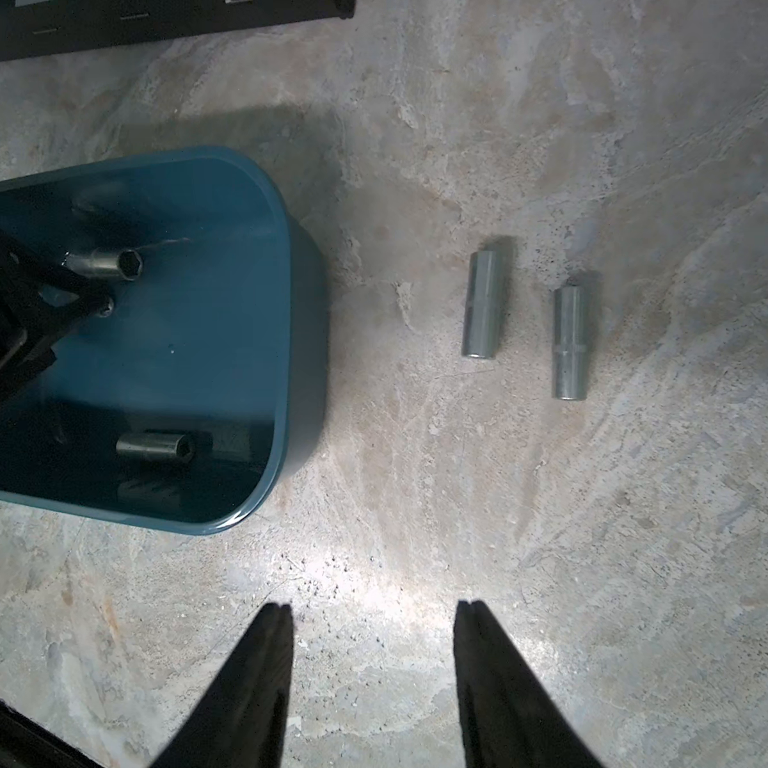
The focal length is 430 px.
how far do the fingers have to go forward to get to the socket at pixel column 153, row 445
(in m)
0.150 meters from the fingertips.
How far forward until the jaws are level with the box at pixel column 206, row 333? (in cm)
Still 18.3 centimeters.
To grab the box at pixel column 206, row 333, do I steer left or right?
Left, judging by the image.
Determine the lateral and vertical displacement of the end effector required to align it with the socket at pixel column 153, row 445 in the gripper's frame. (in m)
Move 0.127 meters to the left and 0.060 meters down.
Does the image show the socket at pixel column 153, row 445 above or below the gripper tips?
The socket at pixel column 153, row 445 appears above the gripper tips in the image.
